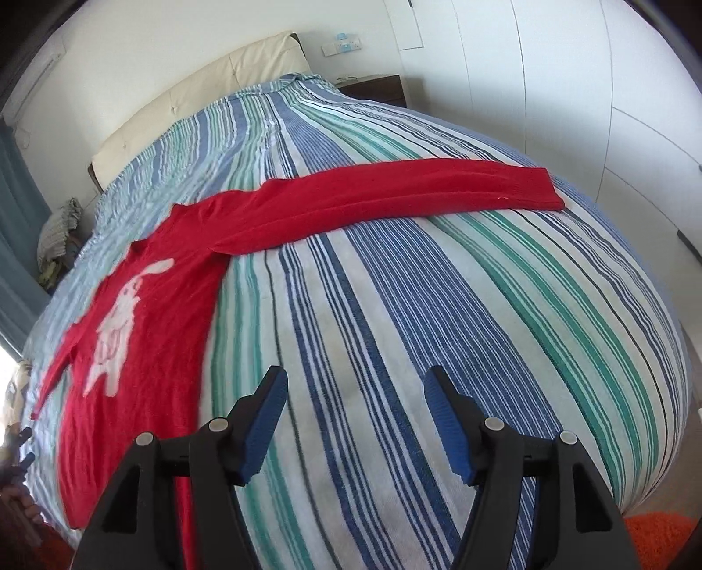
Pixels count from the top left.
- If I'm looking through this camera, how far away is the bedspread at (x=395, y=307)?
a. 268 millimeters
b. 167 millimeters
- b. 167 millimeters
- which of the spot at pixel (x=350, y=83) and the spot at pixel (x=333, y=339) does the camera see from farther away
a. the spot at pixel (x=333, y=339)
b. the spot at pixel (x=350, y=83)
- b. the spot at pixel (x=350, y=83)
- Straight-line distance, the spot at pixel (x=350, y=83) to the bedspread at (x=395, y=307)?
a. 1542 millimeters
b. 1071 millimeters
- a. 1542 millimeters
